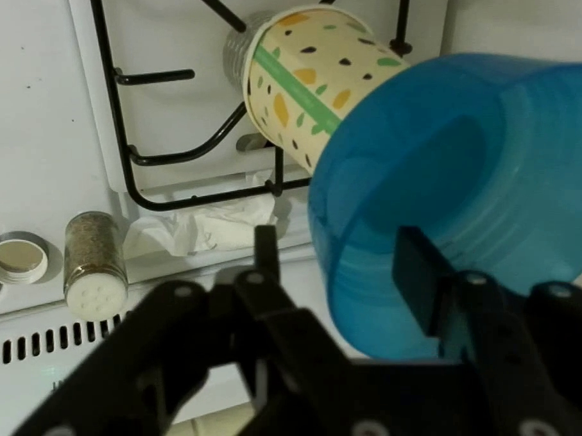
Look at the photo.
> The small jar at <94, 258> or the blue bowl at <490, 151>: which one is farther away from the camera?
small jar
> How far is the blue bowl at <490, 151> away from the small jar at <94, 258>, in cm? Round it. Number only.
25
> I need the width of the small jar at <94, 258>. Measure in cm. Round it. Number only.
4
